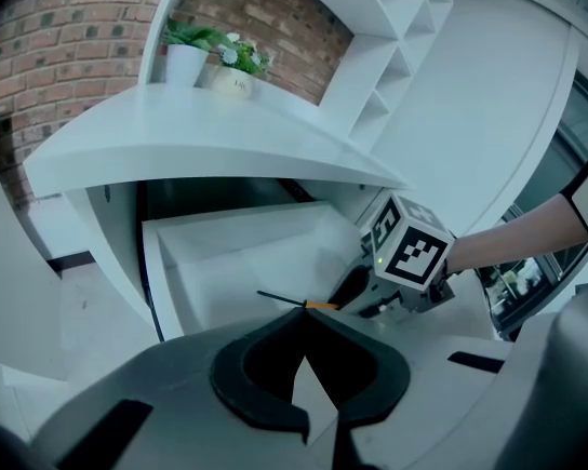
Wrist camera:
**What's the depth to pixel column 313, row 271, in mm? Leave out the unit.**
309

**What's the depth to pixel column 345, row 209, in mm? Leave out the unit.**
361

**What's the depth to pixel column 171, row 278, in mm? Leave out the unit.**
192

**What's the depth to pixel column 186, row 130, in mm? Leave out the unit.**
68

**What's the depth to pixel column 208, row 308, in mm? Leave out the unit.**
190

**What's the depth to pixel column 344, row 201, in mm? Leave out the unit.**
358

